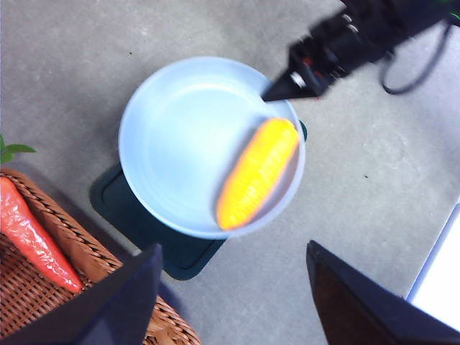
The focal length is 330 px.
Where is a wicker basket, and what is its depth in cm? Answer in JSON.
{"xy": [43, 287], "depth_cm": 35.6}
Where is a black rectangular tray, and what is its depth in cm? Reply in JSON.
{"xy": [122, 208], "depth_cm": 39.7}
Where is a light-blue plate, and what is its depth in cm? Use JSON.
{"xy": [180, 137], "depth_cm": 40.0}
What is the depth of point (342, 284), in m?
0.089
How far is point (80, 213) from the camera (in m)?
0.395
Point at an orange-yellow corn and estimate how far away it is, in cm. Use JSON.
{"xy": [259, 172], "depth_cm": 37.0}
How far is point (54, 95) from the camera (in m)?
0.434
